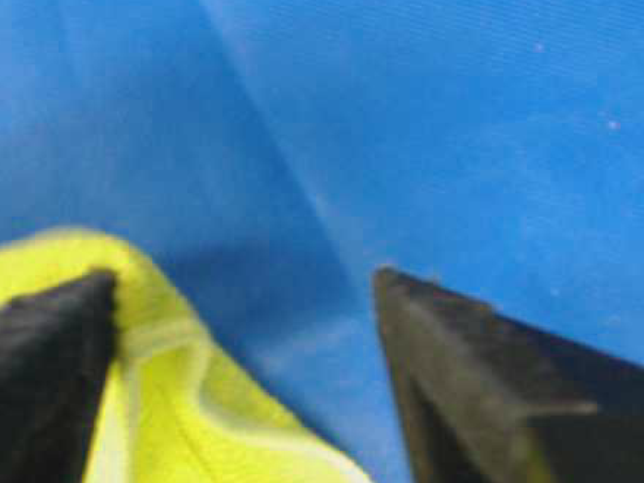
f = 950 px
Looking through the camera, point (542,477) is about 92 millimetres away.
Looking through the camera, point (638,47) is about 256 millimetres away.
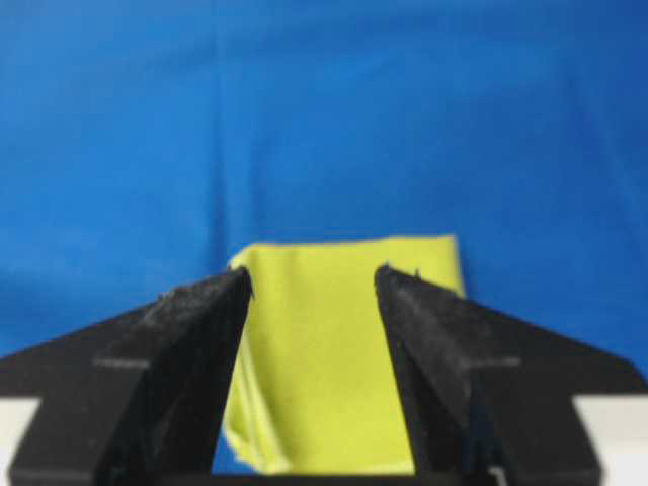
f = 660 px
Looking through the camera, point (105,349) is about 91 millimetres away.
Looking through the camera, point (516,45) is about 526 millimetres away.
